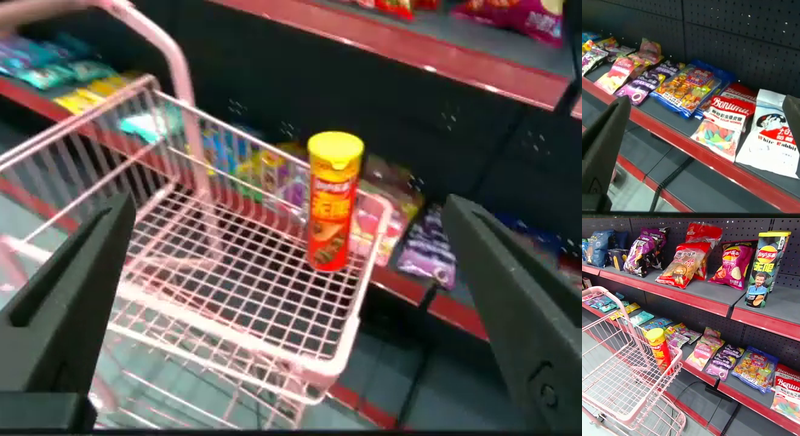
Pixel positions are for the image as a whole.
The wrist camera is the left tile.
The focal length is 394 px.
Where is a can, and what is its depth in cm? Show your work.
Position in the image: (335, 198)
Endpoints: (309, 201), (356, 201)
Apparent span = 356 - 309 = 47 px
True span ≈ 6.2 cm
Depth = focal length × true span / apparent span = 394 × 6.2 / 47 = 52.0 cm
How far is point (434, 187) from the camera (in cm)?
95.4
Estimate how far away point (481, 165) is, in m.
0.87
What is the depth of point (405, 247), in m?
0.81
